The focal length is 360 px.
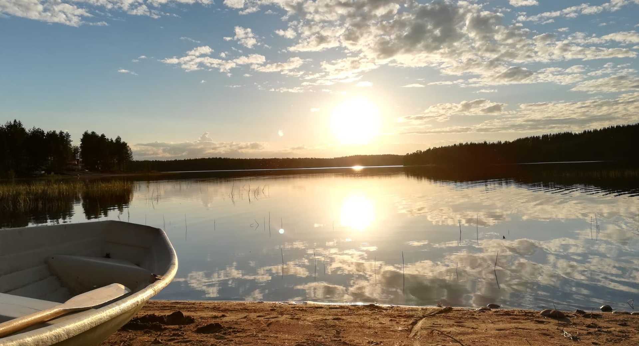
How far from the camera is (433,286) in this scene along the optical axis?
8.80 metres

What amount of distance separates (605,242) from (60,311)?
50.5 ft

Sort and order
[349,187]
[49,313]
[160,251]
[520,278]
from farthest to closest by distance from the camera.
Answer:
[349,187] → [520,278] → [160,251] → [49,313]

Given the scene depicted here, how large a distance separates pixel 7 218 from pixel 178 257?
17729mm

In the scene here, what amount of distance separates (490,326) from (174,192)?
125ft

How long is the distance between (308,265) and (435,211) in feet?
40.9

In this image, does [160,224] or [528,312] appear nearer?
[528,312]

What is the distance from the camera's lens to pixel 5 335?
9.00 feet

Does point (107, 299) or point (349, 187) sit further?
point (349, 187)

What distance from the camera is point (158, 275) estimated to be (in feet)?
15.8

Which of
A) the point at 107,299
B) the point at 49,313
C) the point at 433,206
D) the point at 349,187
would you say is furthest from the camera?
the point at 349,187

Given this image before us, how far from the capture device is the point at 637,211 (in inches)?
725

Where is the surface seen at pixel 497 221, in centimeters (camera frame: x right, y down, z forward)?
(857, 235, 1741)

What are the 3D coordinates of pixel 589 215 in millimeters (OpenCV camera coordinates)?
(13489, 2119, 18047)

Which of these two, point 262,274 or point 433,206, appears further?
point 433,206

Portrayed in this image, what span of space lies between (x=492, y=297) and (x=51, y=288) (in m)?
8.51

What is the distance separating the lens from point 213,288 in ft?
30.2

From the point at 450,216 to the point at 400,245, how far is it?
289 inches

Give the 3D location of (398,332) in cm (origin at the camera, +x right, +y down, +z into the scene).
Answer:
(129, 259, 586)

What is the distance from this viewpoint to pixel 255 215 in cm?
2155

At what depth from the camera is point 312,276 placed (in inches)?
391

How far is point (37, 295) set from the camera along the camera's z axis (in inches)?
218

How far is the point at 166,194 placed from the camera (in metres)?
36.9
